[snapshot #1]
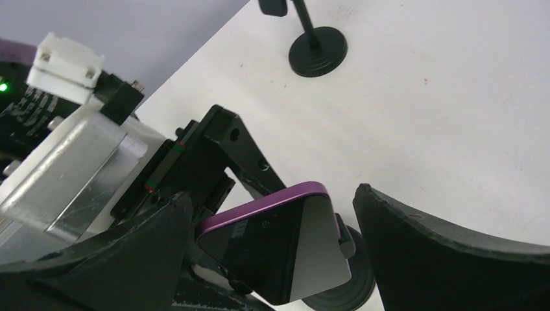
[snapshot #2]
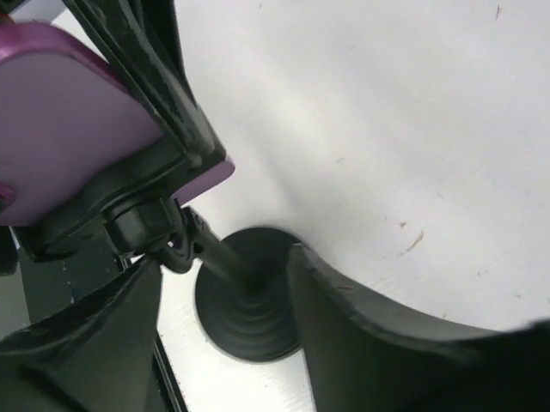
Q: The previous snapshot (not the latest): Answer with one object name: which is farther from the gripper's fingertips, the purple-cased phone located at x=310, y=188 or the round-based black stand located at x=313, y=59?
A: the round-based black stand
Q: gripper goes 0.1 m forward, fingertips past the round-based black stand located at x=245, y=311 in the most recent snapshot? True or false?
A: true
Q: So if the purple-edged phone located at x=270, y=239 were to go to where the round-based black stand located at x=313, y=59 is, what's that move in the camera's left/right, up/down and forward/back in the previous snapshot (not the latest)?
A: right by 0.074 m, up by 0.226 m, forward by 0.355 m
